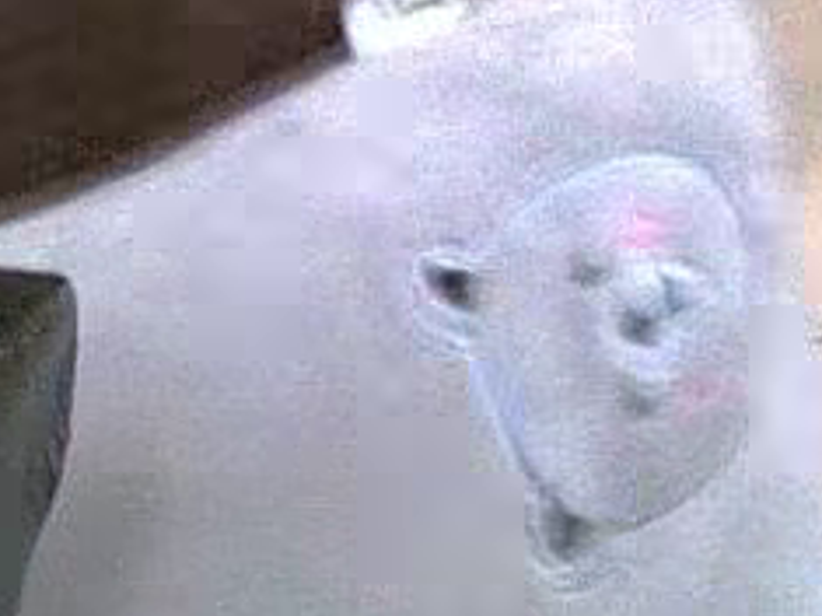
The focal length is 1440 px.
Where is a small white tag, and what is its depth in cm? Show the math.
Pixel: (386, 15)
Edges: (343, 25), (470, 4)
Size in the image = sqrt((470 - 343)**2 + (25 - 4)**2) = 129 px
Actual size ~ 2.7 cm
Distance from the camera = focal length * actual size / size in the image = 1440 * 2.7 / 129 = 30.1 cm
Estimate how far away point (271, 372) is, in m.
0.258
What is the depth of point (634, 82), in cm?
29.0
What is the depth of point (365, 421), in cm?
25.9
